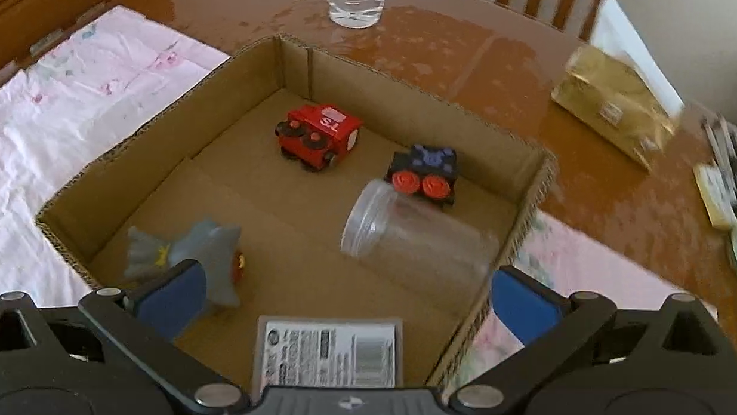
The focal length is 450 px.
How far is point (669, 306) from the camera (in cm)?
7.2
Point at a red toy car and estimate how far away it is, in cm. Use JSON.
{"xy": [318, 135], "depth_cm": 33.0}
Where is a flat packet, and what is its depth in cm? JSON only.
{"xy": [329, 352], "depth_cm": 24.1}
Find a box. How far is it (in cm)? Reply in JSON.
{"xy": [144, 160], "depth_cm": 29.9}
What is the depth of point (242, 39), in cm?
47.9
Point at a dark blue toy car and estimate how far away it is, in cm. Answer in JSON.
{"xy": [425, 172], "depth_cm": 31.1}
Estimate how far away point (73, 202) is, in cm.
25.4
